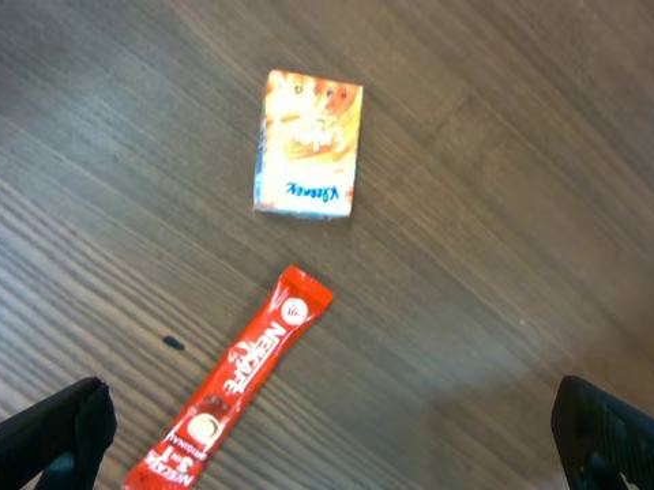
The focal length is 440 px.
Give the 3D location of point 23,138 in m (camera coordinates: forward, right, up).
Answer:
(0.231, -0.158, 0.056)

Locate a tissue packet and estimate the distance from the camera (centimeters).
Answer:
[309, 143], 23.9 centimeters

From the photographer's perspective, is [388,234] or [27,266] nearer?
[27,266]

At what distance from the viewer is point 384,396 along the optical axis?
0.940 feet

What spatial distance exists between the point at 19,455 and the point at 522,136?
1.037ft

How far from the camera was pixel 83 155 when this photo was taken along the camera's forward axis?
23.8 centimetres

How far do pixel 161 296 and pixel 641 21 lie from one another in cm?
38.8

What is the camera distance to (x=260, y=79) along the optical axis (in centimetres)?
25.9

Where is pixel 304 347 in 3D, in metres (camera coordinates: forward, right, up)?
(0.272, -0.014, -0.063)

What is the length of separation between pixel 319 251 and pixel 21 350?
0.17m

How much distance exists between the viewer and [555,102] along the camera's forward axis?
30.8 cm

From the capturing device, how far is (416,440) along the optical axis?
0.963 ft

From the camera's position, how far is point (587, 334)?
1.061ft

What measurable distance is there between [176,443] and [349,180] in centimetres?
17.7

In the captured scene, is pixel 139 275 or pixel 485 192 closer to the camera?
pixel 139 275

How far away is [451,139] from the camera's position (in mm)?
290

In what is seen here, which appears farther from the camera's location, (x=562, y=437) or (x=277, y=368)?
(x=277, y=368)

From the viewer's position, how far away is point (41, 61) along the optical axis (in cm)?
23.1
